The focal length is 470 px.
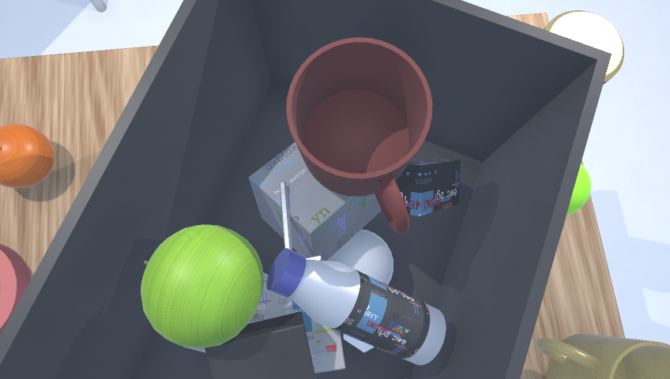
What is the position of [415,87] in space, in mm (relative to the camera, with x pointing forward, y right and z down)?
(303, 52, -65)

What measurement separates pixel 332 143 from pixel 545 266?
0.586ft

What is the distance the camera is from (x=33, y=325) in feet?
0.849

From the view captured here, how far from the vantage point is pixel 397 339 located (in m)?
0.325

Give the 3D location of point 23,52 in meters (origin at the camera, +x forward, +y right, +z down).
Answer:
(1.286, -0.846, -0.372)

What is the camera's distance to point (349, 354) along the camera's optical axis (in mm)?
455

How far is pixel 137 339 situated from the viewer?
1.392ft

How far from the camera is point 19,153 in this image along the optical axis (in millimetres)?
441

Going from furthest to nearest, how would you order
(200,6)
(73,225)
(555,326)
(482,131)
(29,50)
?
(29,50)
(555,326)
(482,131)
(200,6)
(73,225)

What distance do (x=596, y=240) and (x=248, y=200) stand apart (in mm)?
361

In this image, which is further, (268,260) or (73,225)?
(268,260)

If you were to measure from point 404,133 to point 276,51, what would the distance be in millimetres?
159

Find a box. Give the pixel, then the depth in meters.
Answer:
(430, 185), 0.391 meters

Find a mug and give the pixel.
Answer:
[360,119]

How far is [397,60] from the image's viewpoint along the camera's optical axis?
0.298m

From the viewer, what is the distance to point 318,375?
17.69 inches

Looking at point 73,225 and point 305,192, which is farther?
point 305,192

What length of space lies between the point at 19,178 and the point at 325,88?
0.314m

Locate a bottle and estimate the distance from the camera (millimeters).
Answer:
(359, 306), 313 millimeters

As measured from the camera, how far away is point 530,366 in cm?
45.9
